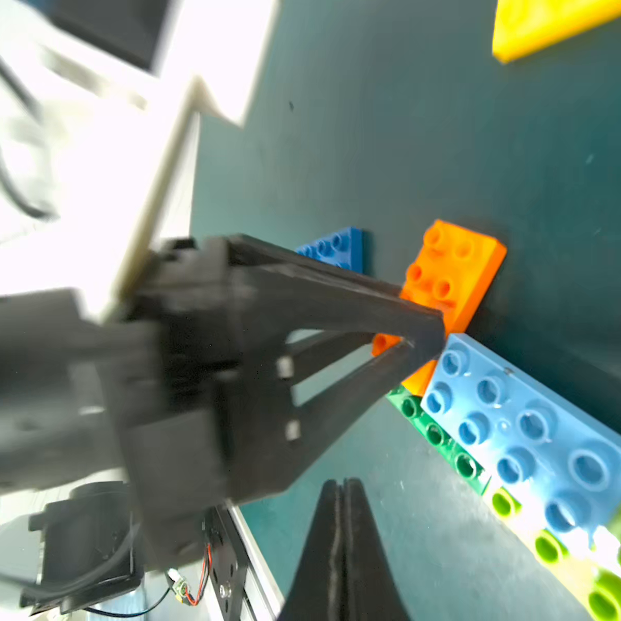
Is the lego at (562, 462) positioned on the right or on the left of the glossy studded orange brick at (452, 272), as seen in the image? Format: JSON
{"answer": "right"}
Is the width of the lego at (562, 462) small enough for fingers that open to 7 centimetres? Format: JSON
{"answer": true}
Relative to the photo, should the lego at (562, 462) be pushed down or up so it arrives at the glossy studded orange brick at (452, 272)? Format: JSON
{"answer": "up"}
